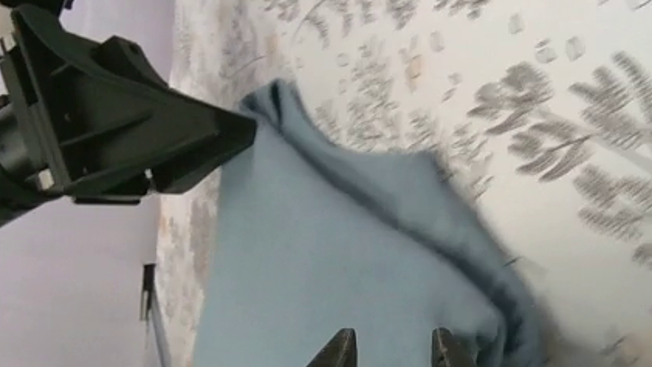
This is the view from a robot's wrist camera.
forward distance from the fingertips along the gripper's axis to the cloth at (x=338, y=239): 0.078 m.
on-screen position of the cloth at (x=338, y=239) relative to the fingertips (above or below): Above.
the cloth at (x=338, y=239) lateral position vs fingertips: Left by 0.022 m.
